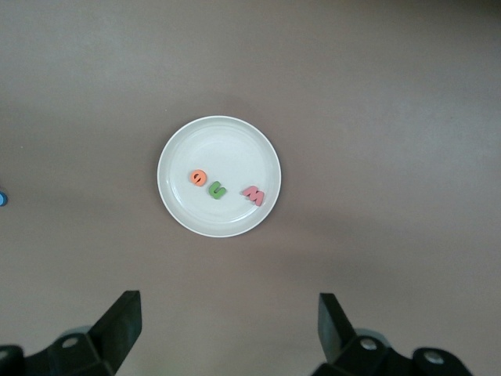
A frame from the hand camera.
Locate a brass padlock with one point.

Can't see any brass padlock

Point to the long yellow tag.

Not in view

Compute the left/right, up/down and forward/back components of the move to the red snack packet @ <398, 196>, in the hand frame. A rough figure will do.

Red snack packet not found

